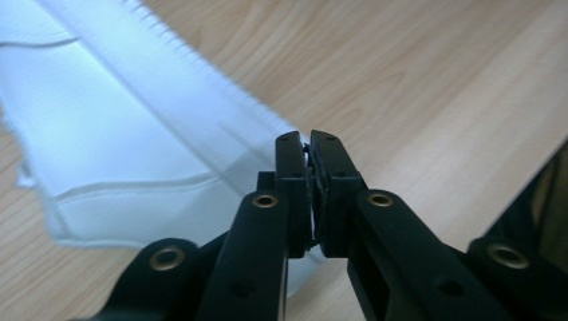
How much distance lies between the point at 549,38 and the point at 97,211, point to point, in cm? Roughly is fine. 38
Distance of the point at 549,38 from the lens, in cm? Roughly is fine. 25
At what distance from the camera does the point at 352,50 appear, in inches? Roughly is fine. 9
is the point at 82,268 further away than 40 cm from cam No.
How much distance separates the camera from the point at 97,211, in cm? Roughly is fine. 19
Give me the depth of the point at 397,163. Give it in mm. 216
